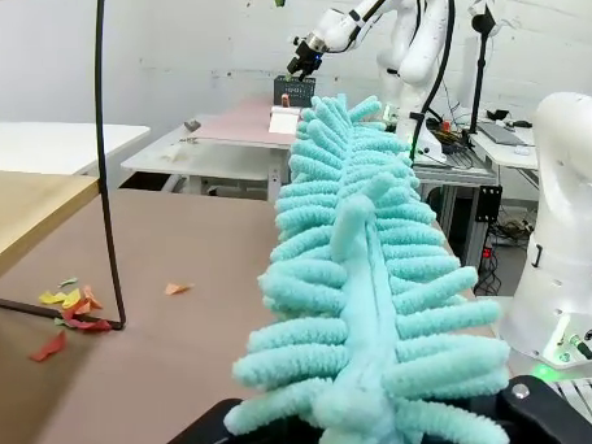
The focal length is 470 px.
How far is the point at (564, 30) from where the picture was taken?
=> Roughly 288.6 centimeters
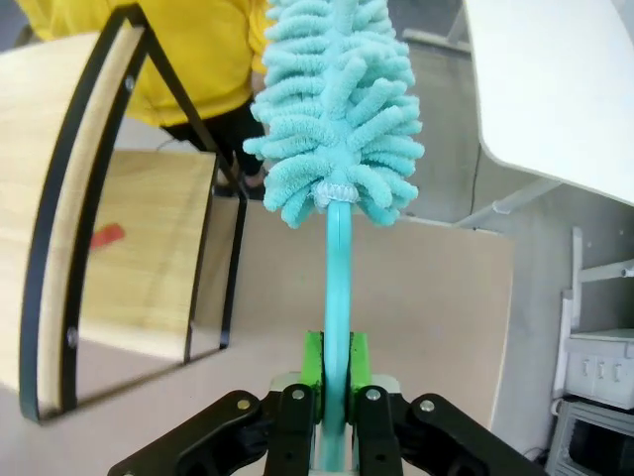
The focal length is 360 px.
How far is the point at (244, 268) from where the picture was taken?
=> Roughly 47.1 centimeters
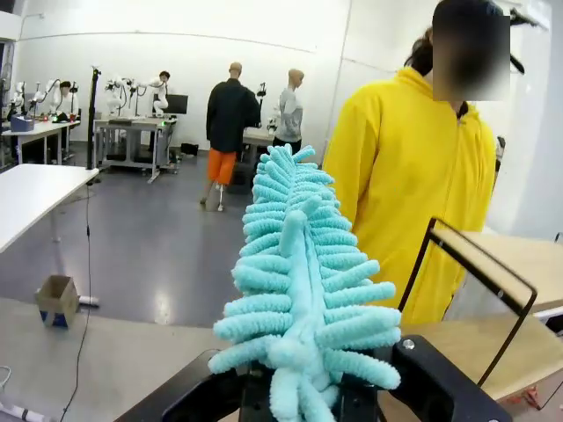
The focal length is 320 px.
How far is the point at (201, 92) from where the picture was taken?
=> Roughly 518.3 centimeters
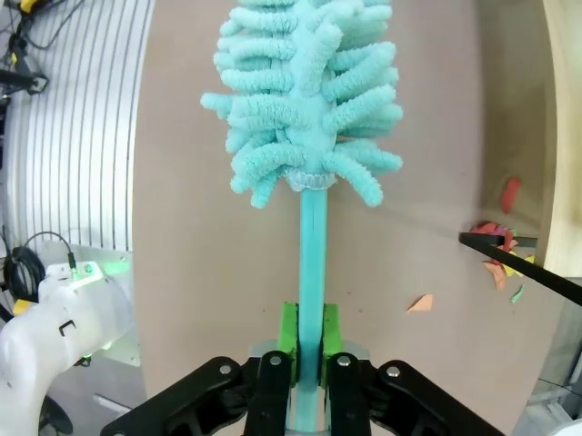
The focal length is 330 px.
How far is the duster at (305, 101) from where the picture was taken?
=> Roughly 10.1 centimeters
